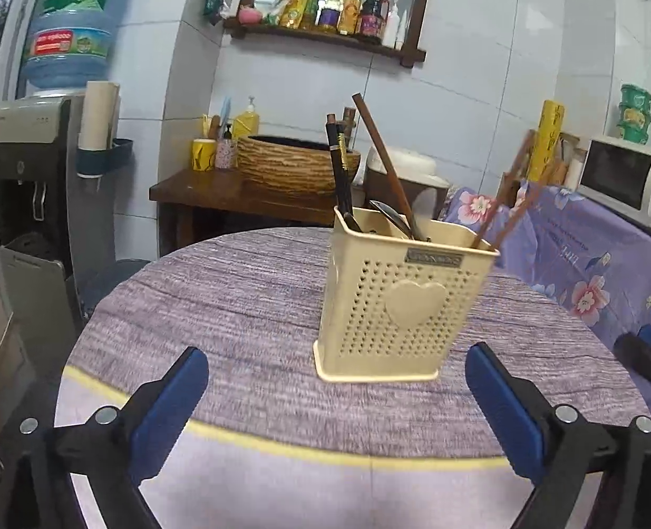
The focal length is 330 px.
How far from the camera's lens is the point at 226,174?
1008 mm

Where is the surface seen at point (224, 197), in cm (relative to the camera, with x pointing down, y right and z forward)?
(-17.2, -26.1, 79.4)

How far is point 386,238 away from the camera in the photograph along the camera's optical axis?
0.231 m

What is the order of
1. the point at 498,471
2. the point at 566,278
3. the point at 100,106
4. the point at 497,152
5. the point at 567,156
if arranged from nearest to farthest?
the point at 498,471
the point at 100,106
the point at 566,278
the point at 567,156
the point at 497,152

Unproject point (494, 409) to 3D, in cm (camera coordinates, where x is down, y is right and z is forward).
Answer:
(4.6, 5.2, 8.3)

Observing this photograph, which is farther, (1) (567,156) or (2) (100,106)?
(1) (567,156)

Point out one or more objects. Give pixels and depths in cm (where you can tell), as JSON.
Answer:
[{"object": "cream perforated utensil holder", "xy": [396, 302], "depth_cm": 26.1}, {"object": "microwave", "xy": [625, 176]}, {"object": "round purple table", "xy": [231, 302], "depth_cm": 38.5}, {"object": "woven basin", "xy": [297, 163], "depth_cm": 80.4}, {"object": "water dispenser", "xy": [30, 197]}]

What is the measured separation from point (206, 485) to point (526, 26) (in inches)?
68.51

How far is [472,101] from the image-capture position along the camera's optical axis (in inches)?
44.02

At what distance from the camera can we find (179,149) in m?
0.922

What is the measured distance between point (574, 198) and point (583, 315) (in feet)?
1.332

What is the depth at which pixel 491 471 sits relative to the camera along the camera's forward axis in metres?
0.211

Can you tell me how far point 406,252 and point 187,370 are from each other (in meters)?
0.185

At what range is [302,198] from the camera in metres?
0.870

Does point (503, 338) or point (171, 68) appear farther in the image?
point (171, 68)

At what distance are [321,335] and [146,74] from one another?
87.1 centimetres

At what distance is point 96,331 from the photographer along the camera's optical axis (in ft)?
0.905

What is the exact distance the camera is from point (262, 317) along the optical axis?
0.370 m
